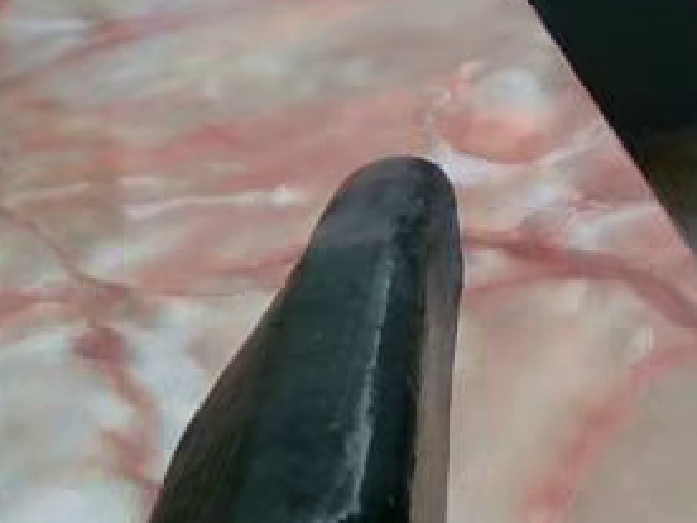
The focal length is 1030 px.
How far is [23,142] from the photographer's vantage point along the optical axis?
1.661 feet

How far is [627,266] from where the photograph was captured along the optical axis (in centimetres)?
31.1

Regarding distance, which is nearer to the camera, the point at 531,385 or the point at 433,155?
the point at 531,385

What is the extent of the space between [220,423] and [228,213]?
1.091ft

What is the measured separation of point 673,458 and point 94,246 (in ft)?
0.773

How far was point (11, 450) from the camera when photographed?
29.7cm

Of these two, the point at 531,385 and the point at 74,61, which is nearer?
the point at 531,385

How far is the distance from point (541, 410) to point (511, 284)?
0.059 meters

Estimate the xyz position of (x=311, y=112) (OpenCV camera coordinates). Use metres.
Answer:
(-0.017, -0.069, 0.473)

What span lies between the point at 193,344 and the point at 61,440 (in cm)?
4.6

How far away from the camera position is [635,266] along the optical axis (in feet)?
1.017

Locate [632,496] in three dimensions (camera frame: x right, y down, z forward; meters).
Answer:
(0.064, 0.053, 0.234)

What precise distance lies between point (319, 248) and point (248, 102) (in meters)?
0.425

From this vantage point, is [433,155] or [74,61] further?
[74,61]

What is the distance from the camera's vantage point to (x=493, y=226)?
0.348m

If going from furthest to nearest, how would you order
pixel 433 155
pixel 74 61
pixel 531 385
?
pixel 74 61
pixel 433 155
pixel 531 385

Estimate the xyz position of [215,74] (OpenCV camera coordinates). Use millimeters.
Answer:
(-71, -100, 547)

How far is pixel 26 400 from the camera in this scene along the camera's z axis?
316 mm

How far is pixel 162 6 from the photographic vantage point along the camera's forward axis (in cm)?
69.9

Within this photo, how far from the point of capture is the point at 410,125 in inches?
17.14

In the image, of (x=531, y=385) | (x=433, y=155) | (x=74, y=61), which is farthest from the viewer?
(x=74, y=61)

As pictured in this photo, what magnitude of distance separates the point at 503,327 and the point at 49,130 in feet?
0.993

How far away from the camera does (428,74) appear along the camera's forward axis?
0.487 m
